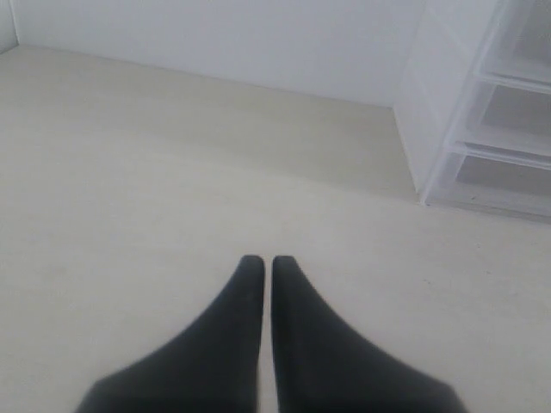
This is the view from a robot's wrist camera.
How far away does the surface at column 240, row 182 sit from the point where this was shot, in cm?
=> The camera is 45.1 centimetres from the surface at column 240, row 182.
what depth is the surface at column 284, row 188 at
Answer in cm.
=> About 45.5 centimetres.
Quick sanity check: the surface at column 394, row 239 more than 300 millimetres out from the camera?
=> yes
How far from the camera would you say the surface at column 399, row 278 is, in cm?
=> Depth: 37.0 centimetres.
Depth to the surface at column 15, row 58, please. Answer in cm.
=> 62.7 centimetres.
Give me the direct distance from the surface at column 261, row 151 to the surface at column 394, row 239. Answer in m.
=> I'd say 0.190 metres.
